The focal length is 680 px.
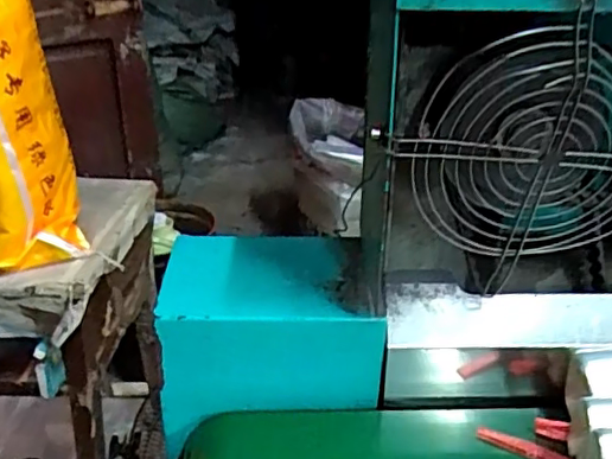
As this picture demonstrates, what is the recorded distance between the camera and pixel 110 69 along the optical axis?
1.736 m

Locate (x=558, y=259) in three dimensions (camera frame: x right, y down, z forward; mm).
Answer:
(203, 24, 542)

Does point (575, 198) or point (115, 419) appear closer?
point (575, 198)

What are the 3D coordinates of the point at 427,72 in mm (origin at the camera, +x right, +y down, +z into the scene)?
(90, -115, 504)

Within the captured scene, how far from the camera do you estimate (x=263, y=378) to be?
0.519m

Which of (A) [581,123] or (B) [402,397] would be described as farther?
(B) [402,397]

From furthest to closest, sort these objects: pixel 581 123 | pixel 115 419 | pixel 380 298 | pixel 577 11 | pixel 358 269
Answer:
pixel 115 419, pixel 358 269, pixel 380 298, pixel 581 123, pixel 577 11

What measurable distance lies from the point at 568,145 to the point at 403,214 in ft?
0.571

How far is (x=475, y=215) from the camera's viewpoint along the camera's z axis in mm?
465

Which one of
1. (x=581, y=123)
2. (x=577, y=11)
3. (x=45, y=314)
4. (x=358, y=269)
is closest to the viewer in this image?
(x=577, y=11)

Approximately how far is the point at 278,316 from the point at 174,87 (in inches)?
99.72

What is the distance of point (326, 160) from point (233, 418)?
1.443m

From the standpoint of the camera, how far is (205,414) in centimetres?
52.6

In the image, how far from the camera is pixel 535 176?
435 mm

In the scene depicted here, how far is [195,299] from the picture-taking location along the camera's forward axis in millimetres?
510

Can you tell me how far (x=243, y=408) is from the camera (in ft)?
1.732

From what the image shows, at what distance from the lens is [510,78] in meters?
0.395

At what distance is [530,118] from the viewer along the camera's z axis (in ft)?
1.341

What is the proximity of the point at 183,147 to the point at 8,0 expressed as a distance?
1719 millimetres

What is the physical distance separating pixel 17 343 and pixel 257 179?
1576mm

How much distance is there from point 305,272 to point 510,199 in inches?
6.82

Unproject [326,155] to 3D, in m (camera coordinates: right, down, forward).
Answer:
(0.060, -0.207, 1.941)

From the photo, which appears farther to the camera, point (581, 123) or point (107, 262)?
point (107, 262)
